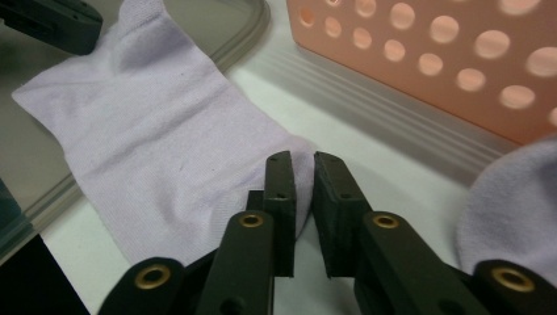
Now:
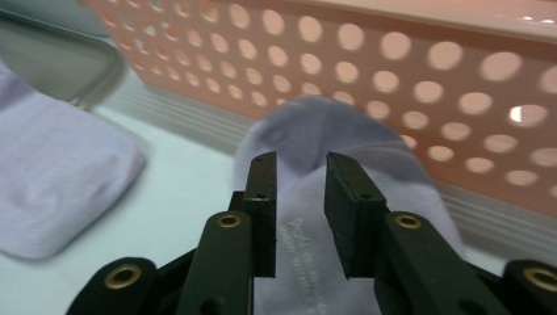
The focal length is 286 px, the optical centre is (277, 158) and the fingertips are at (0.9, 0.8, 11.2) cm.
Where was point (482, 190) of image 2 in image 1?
out of view
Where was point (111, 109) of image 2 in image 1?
[254, 74]
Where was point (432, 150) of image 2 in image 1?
out of view
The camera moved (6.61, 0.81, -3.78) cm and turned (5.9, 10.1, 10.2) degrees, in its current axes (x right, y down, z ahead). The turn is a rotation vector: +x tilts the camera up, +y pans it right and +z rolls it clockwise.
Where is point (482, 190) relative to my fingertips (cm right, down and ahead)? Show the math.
Match in image 1: out of view, so can't triangulate
Depth ≈ 12.8 cm
Right of the camera = (x − centre x) × depth ÷ focal length = (482 − 277) × 12.8 ÷ 286 = 9.2 cm
Down from the camera = (y − centre y) × depth ÷ focal length = (190 − 158) × 12.8 ÷ 286 = 1.4 cm
Offset = (right, down, depth) − fingertips = (9.2, 1.4, 12.8) − (0.9, 0.8, 11.2) = (8.3, 0.6, 1.6) cm
Between the fingers? no
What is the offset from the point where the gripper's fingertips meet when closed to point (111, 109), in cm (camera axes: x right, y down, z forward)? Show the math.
Match in image 1: (254, 74)
Lens distortion: small
Without the rotation = (254, 74) rotated by (-5.9, -10.1, -10.2) degrees = (191, 113)
Parallax in x = 191 − 111 = 80 px
Pixels from centre = 191 − 277 = -86 px
Depth = (focal length × move right − pixels from centre × move ahead) ÷ parallax = (286 × 6.61 − (-86) × (-3.78)) ÷ 80 = (1890.46 − 325.08) ÷ 80 = 1565.38 ÷ 80 = 19.6 cm
Right of the camera = (x − centre x) × depth ÷ focal length = (111 − 277) × 19.6 ÷ 286 = -11.4 cm
Down from the camera = (y − centre y) × depth ÷ focal length = (109 − 158) × 19.6 ÷ 286 = -3.4 cm
Offset = (right, down, depth) − fingertips = (-11.4, -3.4, 19.6) − (0.9, 0.8, 11.2) = (-12.3, -4.2, 8.4) cm
Between the fingers? no
